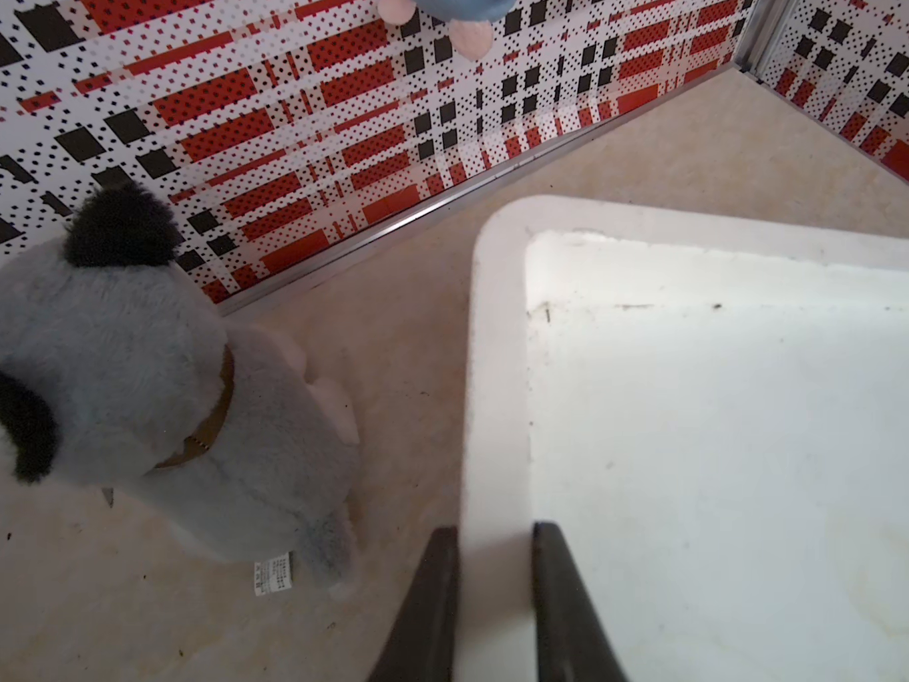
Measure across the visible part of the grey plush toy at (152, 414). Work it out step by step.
Real size ≈ 21.6 cm
Endpoints: (8, 263), (283, 552)
Size in the image = sqrt((283 - 8)^2 + (552 - 263)^2) = 399 px
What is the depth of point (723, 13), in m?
0.599
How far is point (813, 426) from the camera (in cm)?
13.7
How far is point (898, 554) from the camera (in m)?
0.120
